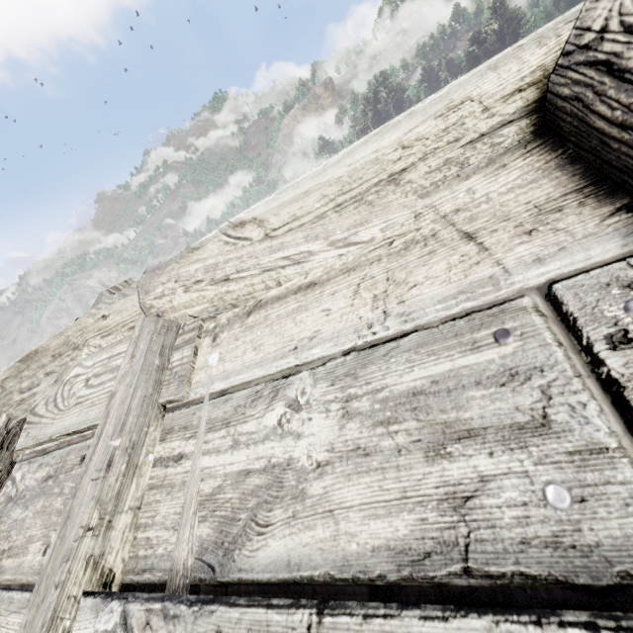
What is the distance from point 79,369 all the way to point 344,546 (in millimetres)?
2073

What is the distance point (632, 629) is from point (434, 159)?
1.19 meters

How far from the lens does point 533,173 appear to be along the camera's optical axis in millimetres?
938

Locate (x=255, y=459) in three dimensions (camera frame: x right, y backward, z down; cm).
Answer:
(-18, -95, 43)

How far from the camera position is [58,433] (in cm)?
169

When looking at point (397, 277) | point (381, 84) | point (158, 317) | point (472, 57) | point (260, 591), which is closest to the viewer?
point (260, 591)

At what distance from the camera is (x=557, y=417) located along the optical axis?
2.00 ft

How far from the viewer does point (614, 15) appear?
0.72m

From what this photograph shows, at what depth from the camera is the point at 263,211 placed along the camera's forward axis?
134 centimetres

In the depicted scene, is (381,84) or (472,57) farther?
(381,84)

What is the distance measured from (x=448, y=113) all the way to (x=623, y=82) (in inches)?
17.9

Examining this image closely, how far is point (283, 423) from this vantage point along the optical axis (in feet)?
3.15

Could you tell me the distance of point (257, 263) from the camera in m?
1.34

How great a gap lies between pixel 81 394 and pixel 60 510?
63 cm

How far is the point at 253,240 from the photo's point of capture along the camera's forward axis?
1.41 metres

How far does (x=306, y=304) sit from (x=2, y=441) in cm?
315

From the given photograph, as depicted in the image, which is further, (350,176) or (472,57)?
(472,57)

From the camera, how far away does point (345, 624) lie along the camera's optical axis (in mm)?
536

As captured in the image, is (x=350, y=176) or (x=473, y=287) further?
(x=350, y=176)

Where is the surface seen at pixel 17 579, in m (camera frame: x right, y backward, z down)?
(-1.21, -1.28, 1.06)

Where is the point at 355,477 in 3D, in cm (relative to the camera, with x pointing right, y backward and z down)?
(9, -76, 39)

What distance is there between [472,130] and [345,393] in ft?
3.15

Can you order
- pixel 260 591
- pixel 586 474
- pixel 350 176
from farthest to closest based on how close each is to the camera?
1. pixel 350 176
2. pixel 260 591
3. pixel 586 474
